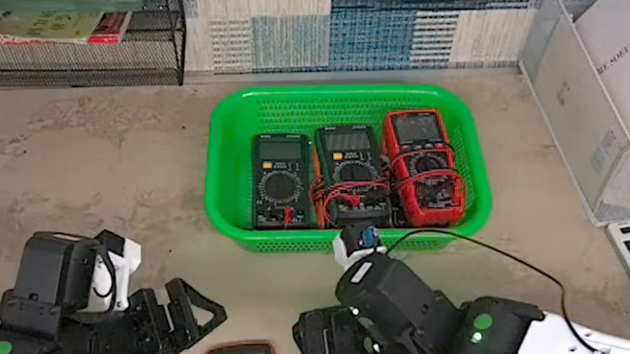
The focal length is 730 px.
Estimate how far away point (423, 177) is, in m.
0.971
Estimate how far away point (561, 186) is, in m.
1.087
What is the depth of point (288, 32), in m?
1.213
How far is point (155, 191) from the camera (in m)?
1.088
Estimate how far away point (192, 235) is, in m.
1.037
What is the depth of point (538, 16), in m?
1.176
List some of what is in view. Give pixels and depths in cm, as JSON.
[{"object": "black wire shelf", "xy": [95, 20], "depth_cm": 104.1}, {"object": "clear file holder", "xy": [612, 79], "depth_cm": 101.8}]
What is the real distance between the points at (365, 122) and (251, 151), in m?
0.181
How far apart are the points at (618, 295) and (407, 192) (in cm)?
31.9
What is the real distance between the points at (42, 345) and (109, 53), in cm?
72.9
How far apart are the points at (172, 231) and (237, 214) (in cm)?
9.8
